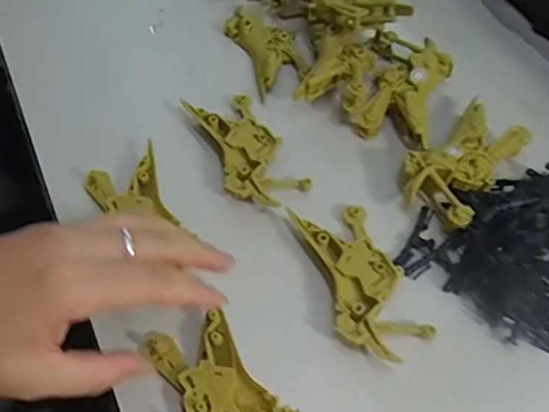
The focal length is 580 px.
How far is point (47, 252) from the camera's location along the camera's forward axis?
22.5cm

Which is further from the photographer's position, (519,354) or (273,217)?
(273,217)

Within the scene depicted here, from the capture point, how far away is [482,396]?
1.021 feet

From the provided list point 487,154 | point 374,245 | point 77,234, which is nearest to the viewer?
point 77,234

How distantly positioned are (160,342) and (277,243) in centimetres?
9.2

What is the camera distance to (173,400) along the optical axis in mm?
297

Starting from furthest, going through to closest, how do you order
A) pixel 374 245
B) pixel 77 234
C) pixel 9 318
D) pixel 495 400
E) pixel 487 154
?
pixel 487 154 > pixel 374 245 > pixel 495 400 > pixel 77 234 > pixel 9 318

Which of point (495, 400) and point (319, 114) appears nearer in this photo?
point (495, 400)

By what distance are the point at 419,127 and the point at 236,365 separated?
0.650 feet

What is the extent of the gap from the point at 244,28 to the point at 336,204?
0.169 m

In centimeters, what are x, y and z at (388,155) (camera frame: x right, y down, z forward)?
(7.7, -3.4, 39.8)

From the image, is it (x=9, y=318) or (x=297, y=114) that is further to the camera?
(x=297, y=114)

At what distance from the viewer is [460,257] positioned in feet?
1.141

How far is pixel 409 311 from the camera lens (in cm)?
33.0

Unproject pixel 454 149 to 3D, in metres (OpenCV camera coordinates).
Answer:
(0.115, -0.036, 0.374)

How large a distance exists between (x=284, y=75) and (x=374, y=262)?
16.9 centimetres

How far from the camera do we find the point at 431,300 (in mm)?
334

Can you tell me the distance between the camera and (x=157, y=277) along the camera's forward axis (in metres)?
0.248

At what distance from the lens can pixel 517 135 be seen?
387 mm

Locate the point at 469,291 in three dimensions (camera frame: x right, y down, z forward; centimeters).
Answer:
(11.2, 4.9, 33.6)

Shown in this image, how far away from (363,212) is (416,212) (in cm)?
3.4

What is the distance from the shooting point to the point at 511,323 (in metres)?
0.321

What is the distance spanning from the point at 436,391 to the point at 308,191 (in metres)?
0.140
